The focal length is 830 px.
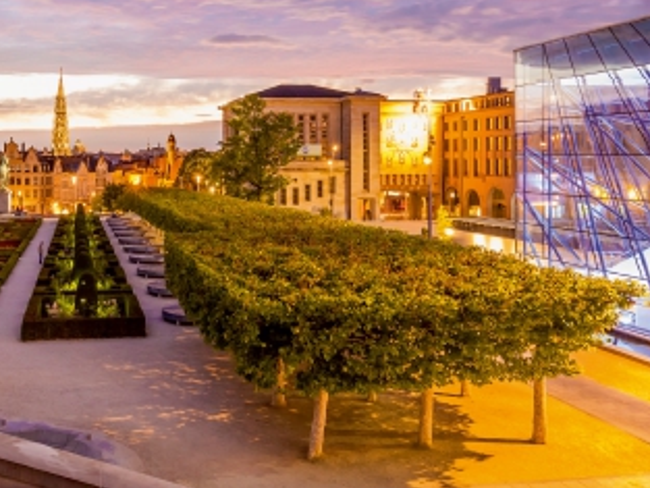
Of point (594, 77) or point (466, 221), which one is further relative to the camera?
point (466, 221)

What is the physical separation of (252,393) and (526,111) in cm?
2672

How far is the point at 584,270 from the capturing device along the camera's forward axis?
38035 millimetres

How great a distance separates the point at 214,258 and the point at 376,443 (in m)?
5.98

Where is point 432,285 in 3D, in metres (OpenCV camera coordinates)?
(1.87, 0.72, 16.09)

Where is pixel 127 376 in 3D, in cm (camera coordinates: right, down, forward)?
(-507, 337, 2088)

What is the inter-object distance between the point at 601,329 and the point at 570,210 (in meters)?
23.5

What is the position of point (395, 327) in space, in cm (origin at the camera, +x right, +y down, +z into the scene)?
(106, 134, 1446)

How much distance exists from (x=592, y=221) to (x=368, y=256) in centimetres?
1998

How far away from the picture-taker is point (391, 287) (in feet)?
51.7

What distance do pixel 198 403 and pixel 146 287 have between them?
1927 centimetres

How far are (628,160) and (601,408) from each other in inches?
675

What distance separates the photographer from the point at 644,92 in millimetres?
33262

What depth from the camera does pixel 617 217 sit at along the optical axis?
35633mm

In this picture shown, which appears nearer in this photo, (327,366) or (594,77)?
(327,366)

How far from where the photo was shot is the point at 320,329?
47.0 ft

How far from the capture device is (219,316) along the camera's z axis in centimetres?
1641

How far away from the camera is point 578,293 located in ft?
54.6

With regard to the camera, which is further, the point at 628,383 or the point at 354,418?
the point at 628,383

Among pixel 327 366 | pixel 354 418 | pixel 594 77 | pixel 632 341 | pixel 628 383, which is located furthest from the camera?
pixel 594 77

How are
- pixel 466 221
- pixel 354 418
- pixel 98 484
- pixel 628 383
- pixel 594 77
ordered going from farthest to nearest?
pixel 466 221
pixel 594 77
pixel 628 383
pixel 354 418
pixel 98 484

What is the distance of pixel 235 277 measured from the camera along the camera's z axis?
55.9ft

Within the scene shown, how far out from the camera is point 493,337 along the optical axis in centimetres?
1526
